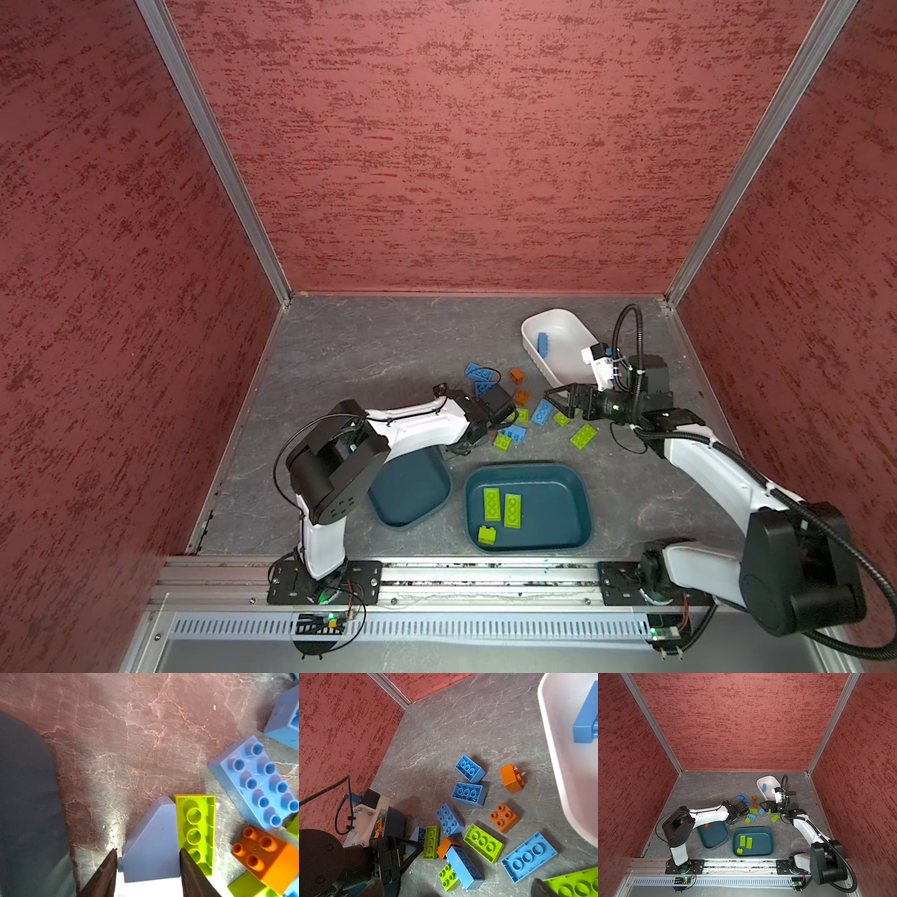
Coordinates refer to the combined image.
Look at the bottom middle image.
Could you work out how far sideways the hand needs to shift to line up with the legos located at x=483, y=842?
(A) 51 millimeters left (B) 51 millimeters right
(B)
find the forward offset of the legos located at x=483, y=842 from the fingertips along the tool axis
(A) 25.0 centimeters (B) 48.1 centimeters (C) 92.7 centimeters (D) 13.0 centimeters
(D)
